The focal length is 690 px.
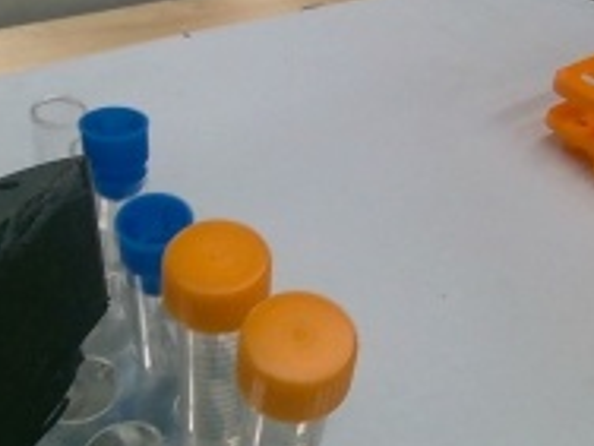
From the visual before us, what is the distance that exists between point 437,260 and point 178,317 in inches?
8.57

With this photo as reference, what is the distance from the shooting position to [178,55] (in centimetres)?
46.9

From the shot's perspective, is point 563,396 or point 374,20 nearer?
point 563,396

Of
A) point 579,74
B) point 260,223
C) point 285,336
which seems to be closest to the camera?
point 285,336

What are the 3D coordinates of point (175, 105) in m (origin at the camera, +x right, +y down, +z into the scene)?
(-0.072, -0.071, 0.420)

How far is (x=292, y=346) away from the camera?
11.9cm

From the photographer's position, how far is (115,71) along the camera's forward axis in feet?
1.465

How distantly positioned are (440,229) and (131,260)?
23.1cm

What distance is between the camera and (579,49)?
1.779 ft

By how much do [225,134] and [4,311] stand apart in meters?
0.335

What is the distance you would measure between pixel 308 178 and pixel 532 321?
0.140 m

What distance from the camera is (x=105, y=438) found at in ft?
0.555

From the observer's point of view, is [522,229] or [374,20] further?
[374,20]

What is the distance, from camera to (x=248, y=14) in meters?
0.580

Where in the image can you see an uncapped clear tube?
(58, 121)

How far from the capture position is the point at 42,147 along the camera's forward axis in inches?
8.03

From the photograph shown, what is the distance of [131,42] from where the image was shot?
0.521m

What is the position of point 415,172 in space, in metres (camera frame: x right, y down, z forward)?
(0.069, -0.029, 0.389)
